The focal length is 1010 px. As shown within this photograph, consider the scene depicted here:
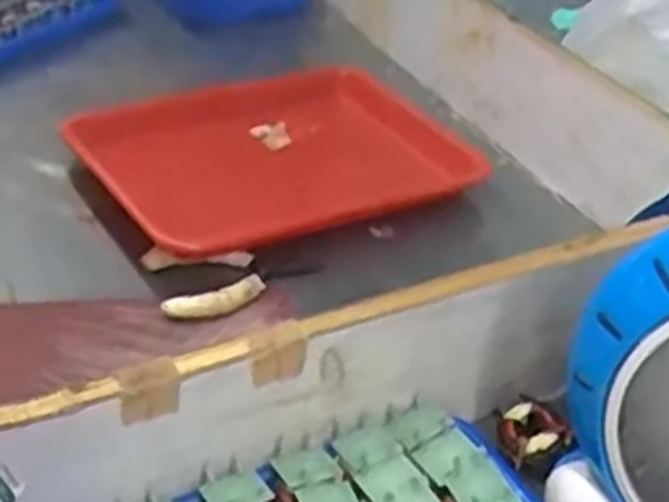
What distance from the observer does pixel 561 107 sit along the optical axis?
3.184ft

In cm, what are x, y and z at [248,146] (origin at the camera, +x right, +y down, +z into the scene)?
(-8.6, -10.4, 100.2)

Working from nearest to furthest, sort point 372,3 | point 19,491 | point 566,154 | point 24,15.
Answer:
point 19,491
point 566,154
point 24,15
point 372,3

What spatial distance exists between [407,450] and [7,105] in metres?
0.627

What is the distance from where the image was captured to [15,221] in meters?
0.852

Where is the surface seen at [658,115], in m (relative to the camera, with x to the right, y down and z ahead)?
(0.284, -0.120, 0.896)

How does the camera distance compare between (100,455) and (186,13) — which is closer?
(100,455)

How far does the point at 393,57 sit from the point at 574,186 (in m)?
0.364

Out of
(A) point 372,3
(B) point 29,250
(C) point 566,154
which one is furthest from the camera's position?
(A) point 372,3

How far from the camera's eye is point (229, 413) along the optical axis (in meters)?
0.580

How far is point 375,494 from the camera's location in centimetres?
59.8

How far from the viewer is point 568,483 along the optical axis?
621mm

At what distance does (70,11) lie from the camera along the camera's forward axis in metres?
1.141

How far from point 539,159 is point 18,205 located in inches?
19.76

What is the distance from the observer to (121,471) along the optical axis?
56.1 cm

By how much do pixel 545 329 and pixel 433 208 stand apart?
24.3 cm

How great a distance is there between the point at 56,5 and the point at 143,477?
745 mm

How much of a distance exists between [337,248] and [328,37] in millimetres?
572

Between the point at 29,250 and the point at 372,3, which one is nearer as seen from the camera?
the point at 29,250

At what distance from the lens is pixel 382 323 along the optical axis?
611mm

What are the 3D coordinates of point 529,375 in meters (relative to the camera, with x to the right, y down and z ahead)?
(0.138, 0.088, 0.725)

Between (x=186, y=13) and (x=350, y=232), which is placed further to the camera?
(x=186, y=13)

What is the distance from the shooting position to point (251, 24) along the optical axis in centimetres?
127.6
